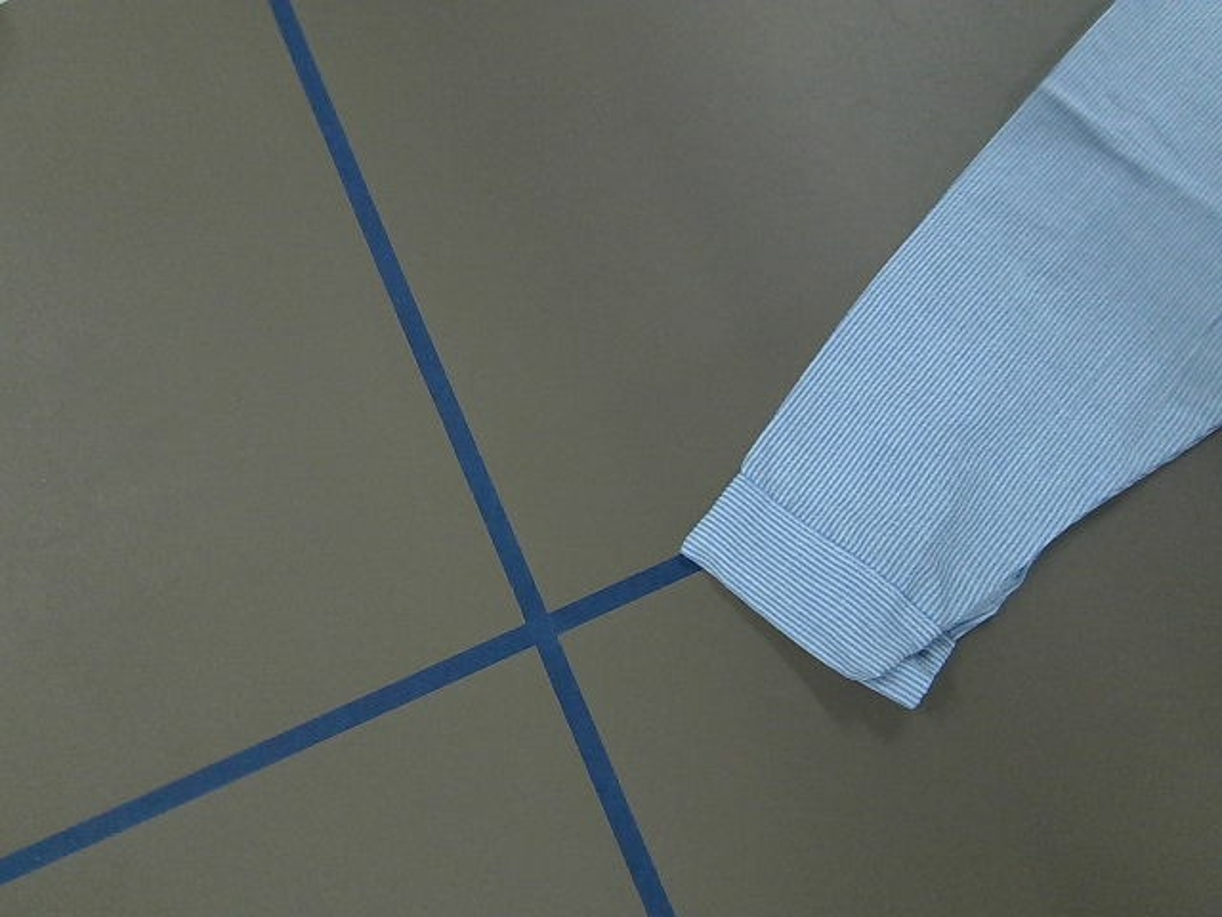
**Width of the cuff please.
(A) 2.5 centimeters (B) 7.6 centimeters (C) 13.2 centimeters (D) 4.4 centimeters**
D

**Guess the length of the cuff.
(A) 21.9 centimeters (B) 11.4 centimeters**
B

